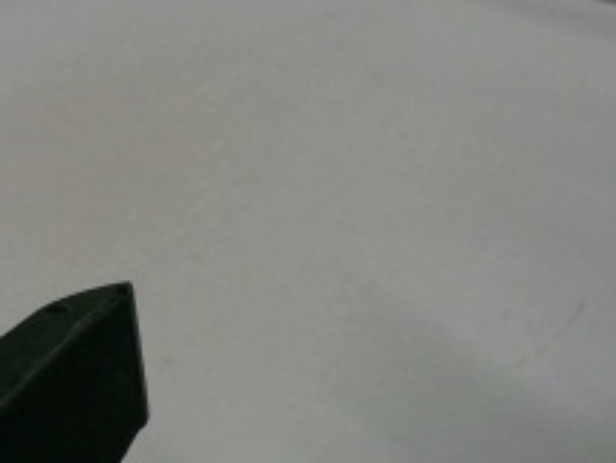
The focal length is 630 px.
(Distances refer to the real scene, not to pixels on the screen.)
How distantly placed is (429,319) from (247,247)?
6.3cm

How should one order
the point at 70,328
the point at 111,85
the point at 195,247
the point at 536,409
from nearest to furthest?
1. the point at 70,328
2. the point at 536,409
3. the point at 195,247
4. the point at 111,85

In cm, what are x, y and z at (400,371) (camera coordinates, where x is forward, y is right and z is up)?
(14.7, 2.2, -3.3)

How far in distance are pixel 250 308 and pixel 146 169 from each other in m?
0.083

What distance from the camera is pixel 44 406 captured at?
0.229 feet

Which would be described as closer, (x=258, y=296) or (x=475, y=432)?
(x=475, y=432)

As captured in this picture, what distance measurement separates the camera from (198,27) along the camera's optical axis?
0.941ft

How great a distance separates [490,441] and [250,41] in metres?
0.194

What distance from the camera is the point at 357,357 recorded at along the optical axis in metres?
0.153

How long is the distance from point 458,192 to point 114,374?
118mm

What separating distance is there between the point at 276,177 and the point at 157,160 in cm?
5.2

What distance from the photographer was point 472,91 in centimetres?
20.1

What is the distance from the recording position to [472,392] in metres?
0.137

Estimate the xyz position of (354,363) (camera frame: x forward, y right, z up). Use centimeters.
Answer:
(15.3, 1.2, -3.2)

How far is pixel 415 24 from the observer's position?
0.235m

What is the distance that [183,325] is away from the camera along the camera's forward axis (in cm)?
18.0

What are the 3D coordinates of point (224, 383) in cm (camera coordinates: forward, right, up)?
(16.2, -2.1, -3.9)

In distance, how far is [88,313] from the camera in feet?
0.269

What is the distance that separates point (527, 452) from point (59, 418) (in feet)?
0.305

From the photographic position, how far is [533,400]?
0.130 meters

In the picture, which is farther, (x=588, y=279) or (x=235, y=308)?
(x=235, y=308)

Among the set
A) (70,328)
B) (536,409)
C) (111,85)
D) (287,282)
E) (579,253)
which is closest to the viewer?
(70,328)

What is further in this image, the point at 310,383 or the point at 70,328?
the point at 310,383
